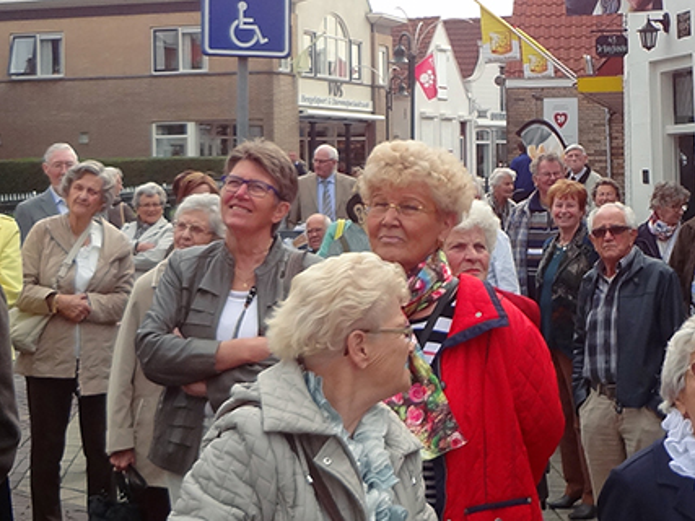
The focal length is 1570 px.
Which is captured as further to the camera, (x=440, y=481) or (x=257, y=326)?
(x=257, y=326)

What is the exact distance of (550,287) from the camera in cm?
875

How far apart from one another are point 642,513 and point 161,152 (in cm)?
4294

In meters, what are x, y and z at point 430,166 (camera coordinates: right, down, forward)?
(0.22, -0.25, 4.26)

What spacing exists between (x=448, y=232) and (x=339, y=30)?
48.8m

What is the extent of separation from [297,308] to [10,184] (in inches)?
1463

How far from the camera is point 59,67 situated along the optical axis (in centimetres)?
4576

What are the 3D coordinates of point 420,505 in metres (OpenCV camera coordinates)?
(0.16, 0.52, 3.35)

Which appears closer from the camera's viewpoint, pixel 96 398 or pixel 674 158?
pixel 96 398

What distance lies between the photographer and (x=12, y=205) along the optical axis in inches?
1052

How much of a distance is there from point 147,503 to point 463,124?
62797mm

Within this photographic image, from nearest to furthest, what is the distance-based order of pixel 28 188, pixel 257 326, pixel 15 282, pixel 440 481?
1. pixel 440 481
2. pixel 257 326
3. pixel 15 282
4. pixel 28 188

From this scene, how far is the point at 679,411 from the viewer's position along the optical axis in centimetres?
370

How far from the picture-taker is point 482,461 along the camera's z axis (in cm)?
395

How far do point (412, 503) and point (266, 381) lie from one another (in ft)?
1.39

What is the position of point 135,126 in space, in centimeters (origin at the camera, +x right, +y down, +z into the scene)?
(-598, -382, 4560)

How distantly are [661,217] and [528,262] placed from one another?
1.55 metres

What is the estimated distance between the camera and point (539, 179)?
11704 mm

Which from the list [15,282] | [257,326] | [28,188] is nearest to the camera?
[257,326]

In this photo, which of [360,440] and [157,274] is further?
[157,274]

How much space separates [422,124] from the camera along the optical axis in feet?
203

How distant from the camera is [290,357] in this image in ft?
10.6

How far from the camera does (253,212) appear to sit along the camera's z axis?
4.67 meters
